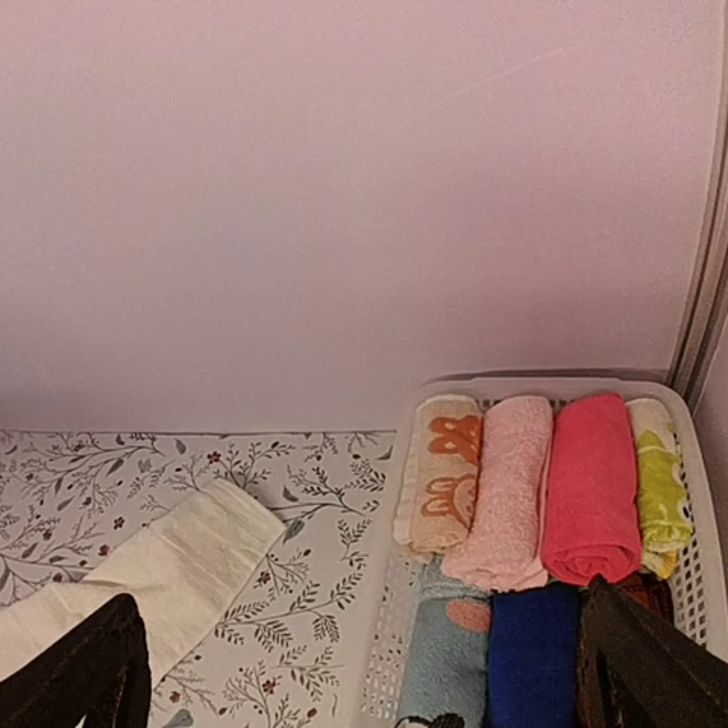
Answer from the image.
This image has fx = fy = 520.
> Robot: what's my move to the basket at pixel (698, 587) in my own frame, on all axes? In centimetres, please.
right: 25.0 centimetres, down: 19.2 centimetres, forward: 13.6 centimetres
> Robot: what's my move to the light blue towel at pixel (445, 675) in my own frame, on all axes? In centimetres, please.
right: 6.1 centimetres, down: 25.5 centimetres, forward: 13.2 centimetres
